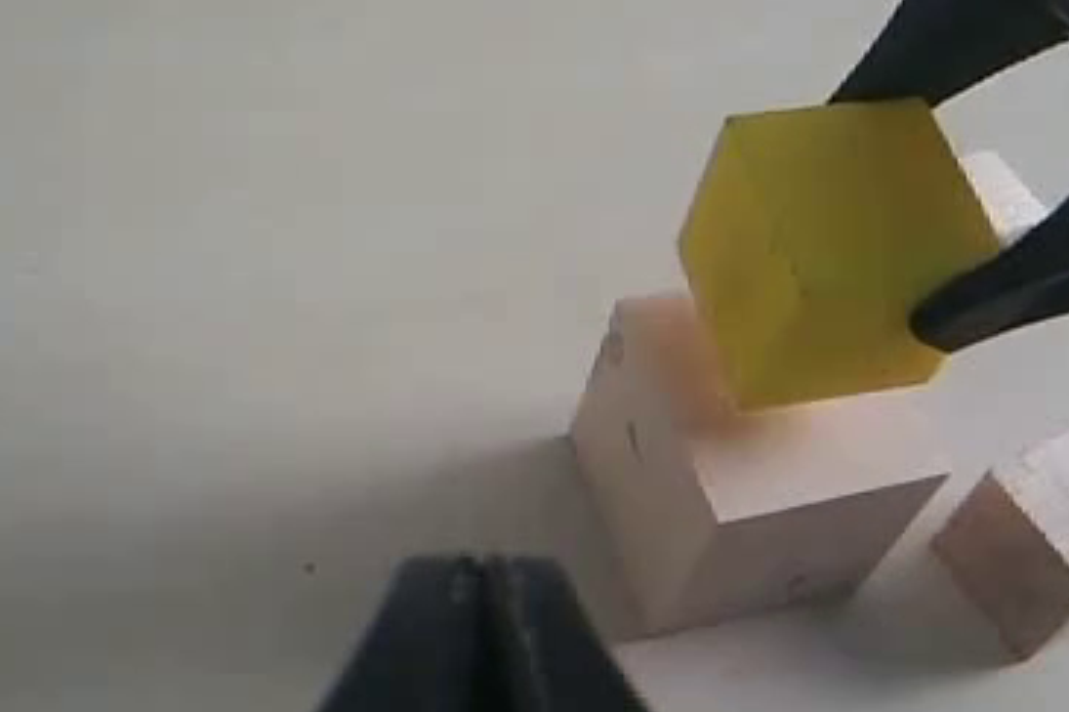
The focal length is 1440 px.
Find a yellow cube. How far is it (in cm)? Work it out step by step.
Position in the image: (830, 215)
Edges: (686, 272), (987, 225)
Span in the image = √((987 − 686)² + (272 − 225)²) = 305 px
Real span ≈ 8.1 cm
Depth = focal length × real span / span in the image = 1440 × 8.1 / 305 = 38.2 cm
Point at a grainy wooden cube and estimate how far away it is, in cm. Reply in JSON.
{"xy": [739, 514], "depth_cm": 40.5}
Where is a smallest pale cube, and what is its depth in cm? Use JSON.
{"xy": [1064, 528], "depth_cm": 45.6}
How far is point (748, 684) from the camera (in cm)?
45.8
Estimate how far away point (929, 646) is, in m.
0.476
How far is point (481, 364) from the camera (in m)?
0.520
